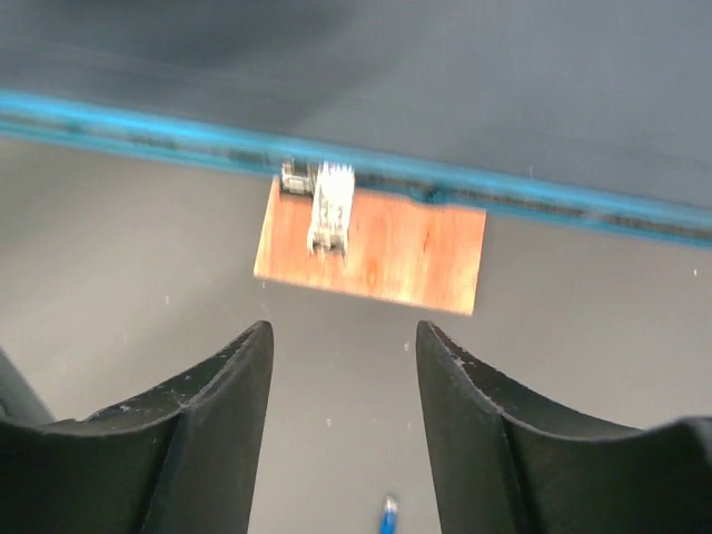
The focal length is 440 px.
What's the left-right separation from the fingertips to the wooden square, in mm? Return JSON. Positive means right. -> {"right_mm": 63}
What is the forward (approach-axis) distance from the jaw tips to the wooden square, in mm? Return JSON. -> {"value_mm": 216}
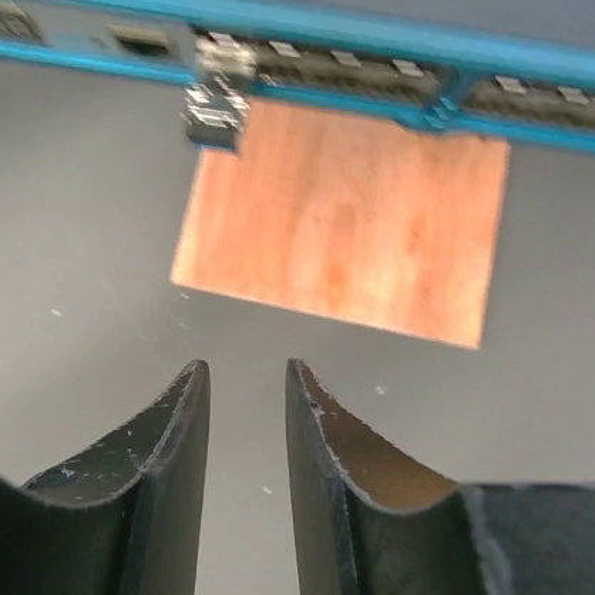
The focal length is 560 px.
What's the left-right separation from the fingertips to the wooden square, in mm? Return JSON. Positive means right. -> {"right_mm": 65}
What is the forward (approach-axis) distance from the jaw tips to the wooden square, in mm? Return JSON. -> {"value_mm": 221}
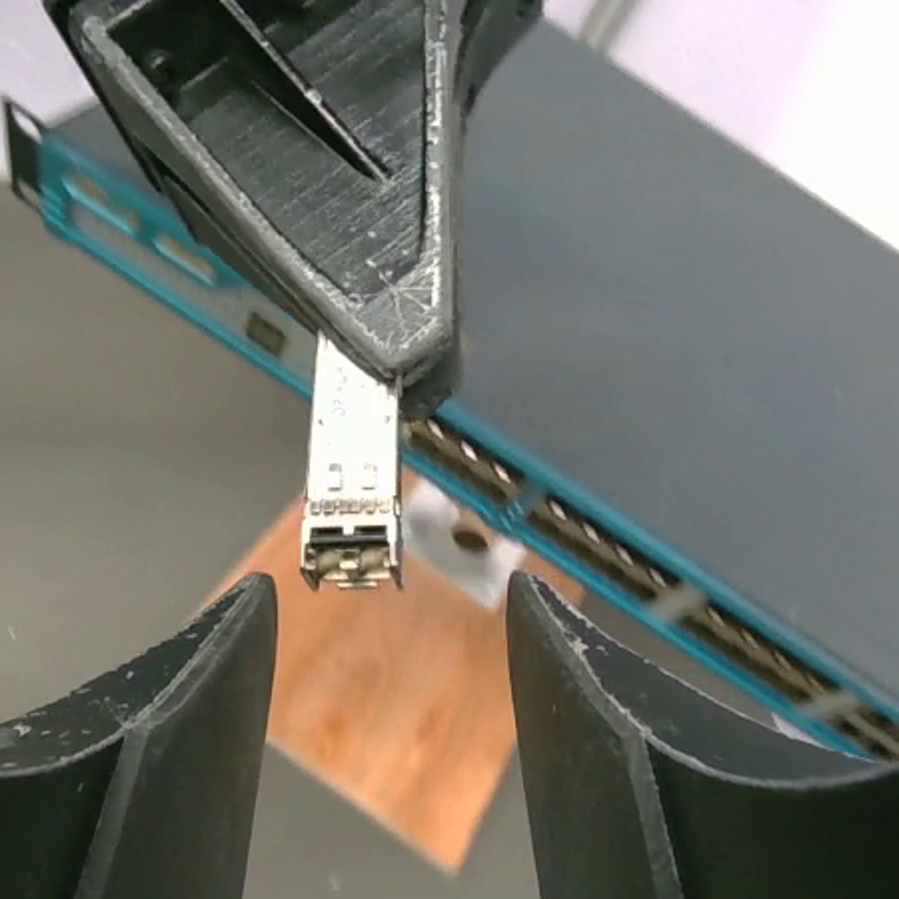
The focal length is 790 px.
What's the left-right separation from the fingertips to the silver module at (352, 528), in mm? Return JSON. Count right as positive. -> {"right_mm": -5}
